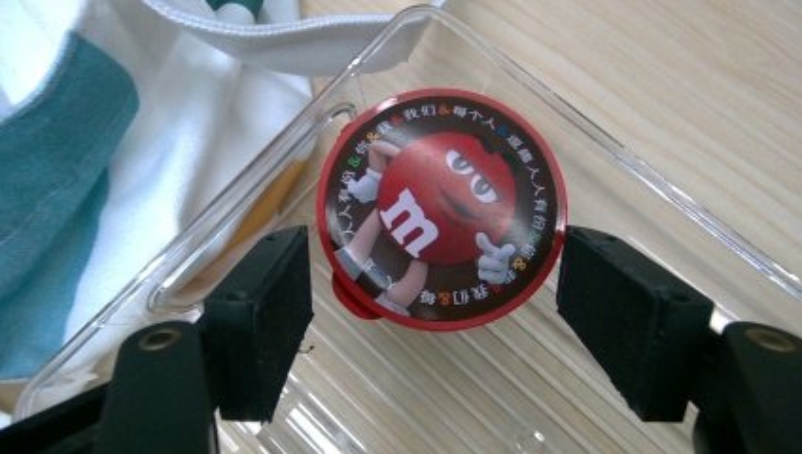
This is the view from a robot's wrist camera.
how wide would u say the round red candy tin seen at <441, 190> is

2.0 inches

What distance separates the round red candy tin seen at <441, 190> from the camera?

3.3 inches

